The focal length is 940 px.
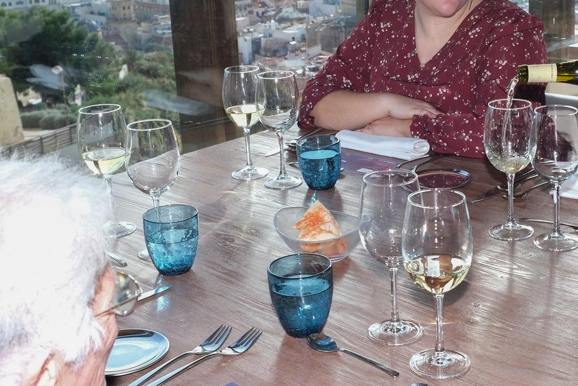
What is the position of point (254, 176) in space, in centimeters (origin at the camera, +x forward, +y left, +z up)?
(208, 7, 4)

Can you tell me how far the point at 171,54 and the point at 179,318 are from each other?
2.10 metres

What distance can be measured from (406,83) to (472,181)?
79 cm

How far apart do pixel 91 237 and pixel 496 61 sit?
1778 mm

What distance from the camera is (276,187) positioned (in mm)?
1988

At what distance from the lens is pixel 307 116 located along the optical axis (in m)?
2.59

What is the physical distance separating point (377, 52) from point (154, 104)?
103 centimetres

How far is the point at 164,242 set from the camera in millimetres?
1553

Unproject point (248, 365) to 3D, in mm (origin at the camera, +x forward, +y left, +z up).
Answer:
(1269, 51, -225)

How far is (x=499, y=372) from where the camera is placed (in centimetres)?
118

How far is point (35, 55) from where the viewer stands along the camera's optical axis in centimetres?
306

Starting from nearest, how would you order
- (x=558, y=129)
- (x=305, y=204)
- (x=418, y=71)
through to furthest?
1. (x=558, y=129)
2. (x=305, y=204)
3. (x=418, y=71)

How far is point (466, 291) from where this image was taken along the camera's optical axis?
142 centimetres

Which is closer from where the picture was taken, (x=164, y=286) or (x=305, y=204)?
(x=164, y=286)

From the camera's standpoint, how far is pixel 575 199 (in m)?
1.77

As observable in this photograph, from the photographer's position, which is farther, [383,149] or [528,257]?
[383,149]

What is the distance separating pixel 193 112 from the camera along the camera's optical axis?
3551mm

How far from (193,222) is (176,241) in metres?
0.04

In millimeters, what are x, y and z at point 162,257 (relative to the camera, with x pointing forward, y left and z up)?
(1564, 200, -102)

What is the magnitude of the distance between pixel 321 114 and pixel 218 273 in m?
1.03

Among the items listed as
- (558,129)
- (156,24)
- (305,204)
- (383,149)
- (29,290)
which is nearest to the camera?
(29,290)

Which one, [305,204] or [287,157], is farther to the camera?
[287,157]

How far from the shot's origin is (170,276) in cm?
158
